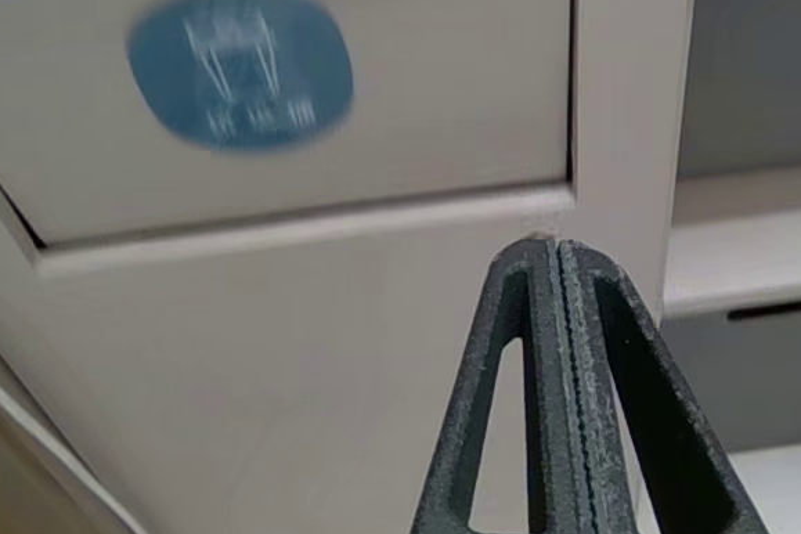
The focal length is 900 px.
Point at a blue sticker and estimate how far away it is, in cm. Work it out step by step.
Pixel: (238, 57)
Opposite edges: (135, 80), (348, 54)
Apparent size = sqrt((348 - 135)**2 + (80 - 54)**2) = 215 px
Actual size ~ 9.5 cm
Distance from the camera = focal length * actual size / apparent size = 900 * 9.5 / 215 = 39.8 cm
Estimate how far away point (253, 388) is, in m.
0.56
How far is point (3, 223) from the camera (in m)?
0.44
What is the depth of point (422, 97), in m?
0.43
